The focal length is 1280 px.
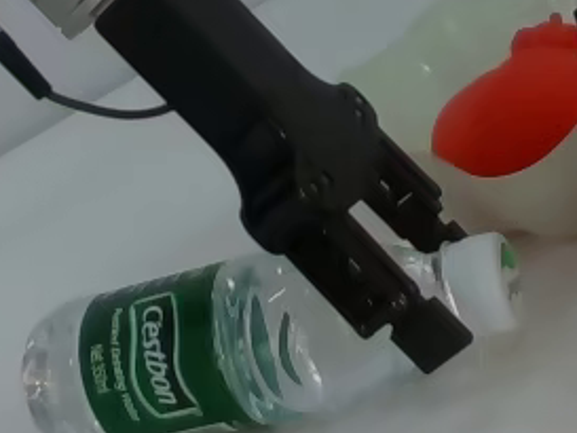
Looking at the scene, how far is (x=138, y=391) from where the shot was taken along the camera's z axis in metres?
0.442

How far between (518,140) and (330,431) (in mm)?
127

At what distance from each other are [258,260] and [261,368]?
4.2 cm

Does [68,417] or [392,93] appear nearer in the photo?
[68,417]

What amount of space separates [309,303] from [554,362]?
83 millimetres

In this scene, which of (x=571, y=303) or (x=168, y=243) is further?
(x=168, y=243)

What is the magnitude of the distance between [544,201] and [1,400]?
0.873 feet

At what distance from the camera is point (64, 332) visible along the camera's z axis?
464 millimetres

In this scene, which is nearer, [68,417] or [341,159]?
[341,159]

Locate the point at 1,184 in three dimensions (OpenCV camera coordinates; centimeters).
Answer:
(-19.5, -2.2, 86.7)

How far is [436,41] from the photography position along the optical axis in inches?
23.60

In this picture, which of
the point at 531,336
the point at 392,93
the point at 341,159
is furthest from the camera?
the point at 392,93

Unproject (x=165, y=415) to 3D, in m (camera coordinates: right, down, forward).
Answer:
(-0.042, 0.068, 0.439)

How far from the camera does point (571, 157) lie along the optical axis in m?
0.426

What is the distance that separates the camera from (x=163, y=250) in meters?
0.647

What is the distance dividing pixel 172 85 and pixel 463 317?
121 mm

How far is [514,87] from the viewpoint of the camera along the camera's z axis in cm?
48.2

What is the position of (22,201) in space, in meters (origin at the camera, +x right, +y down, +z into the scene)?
(-0.170, -0.009, 0.817)

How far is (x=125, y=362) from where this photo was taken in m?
0.444

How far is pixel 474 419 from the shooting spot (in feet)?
1.350

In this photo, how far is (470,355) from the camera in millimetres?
445

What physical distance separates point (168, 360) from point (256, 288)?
3.9cm

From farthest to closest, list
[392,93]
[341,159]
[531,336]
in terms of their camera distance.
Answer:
[392,93]
[531,336]
[341,159]
